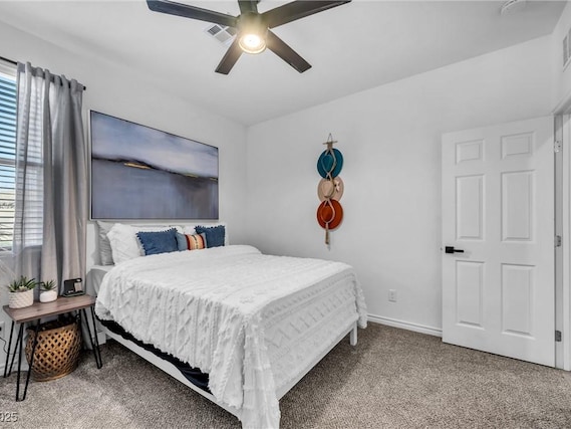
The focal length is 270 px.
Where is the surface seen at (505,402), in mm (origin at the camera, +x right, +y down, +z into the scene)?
(1421, 1215, 1789)

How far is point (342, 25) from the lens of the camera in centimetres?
220

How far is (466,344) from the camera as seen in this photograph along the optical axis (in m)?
2.54

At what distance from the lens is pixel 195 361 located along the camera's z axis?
62.7 inches

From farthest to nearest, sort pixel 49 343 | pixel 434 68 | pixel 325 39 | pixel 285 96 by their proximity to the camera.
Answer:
pixel 285 96, pixel 434 68, pixel 325 39, pixel 49 343

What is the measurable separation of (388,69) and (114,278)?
3.25 metres

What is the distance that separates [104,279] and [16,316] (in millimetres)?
559

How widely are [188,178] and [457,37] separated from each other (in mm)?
3122

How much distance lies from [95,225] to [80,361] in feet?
3.89

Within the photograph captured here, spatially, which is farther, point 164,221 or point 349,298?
point 164,221

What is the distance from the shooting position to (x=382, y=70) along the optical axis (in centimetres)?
287

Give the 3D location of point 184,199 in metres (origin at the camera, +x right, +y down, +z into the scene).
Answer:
(-1.28, -0.19, 3.43)

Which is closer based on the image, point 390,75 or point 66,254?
point 66,254

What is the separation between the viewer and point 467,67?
270 centimetres

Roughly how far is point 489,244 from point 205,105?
359cm

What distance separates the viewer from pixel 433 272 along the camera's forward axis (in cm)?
285

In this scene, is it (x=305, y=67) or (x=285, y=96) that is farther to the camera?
(x=285, y=96)

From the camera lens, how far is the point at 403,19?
2.14 meters

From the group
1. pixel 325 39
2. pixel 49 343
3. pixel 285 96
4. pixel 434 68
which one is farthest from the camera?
pixel 285 96

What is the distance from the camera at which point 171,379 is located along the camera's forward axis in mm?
2019

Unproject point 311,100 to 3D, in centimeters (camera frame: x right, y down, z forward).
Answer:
(34, -147, 355)

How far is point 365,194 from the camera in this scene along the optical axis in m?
3.27

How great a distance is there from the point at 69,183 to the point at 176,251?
1086mm
